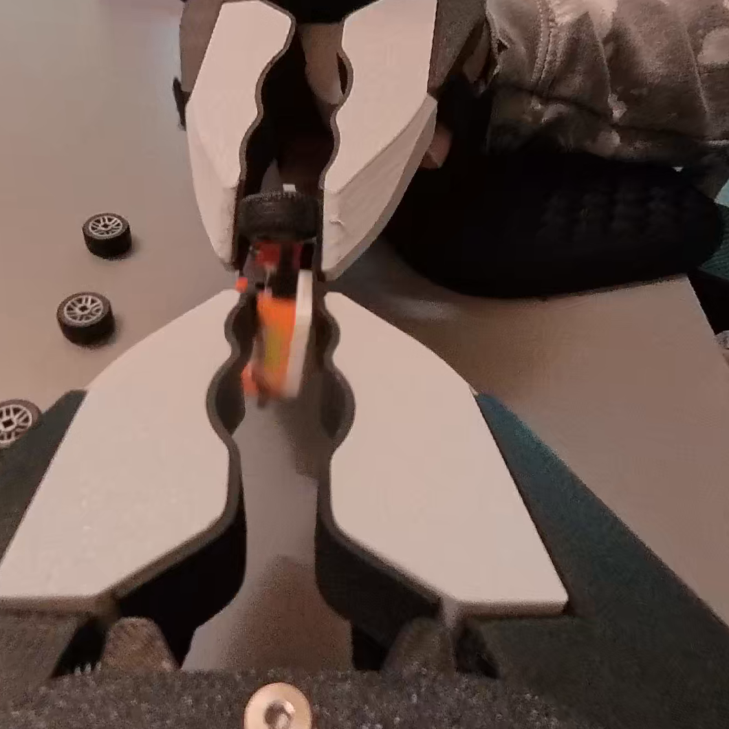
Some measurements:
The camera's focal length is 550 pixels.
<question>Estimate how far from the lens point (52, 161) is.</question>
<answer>274 millimeters or so.</answer>
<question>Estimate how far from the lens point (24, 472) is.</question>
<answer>72 millimeters or so.</answer>
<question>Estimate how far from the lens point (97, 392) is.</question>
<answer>88 millimeters or so.</answer>
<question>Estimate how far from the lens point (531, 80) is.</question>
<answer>271 millimeters or so.</answer>
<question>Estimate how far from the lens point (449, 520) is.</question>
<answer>76 millimeters or so.</answer>
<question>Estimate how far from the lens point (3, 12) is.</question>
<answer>377 millimeters or so.</answer>
